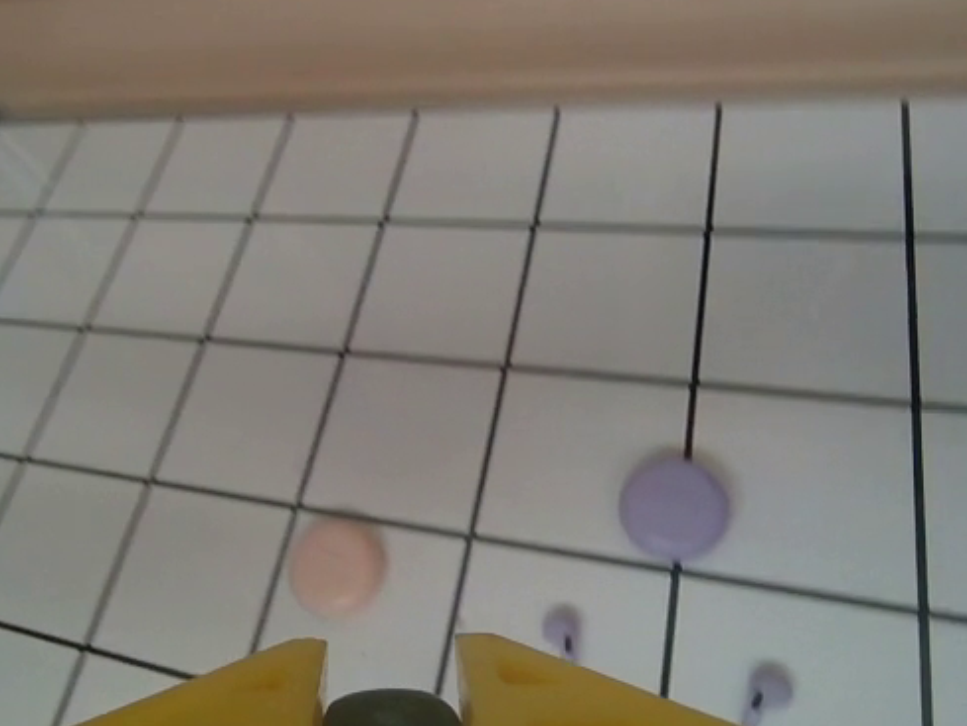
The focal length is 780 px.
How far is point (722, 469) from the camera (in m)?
0.382
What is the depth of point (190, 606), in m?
0.427
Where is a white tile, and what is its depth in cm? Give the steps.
Position in the image: (408, 426)
Opposite edges: (326, 425), (484, 452)
Span in pixels = sqrt((484 - 326)^2 + (452 - 425)^2) = 160 px
Actual span ≈ 9.4 cm
Depth = focal length * actual span / span in pixels = 780 * 9.4 / 160 = 45.8 cm
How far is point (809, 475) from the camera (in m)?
0.370
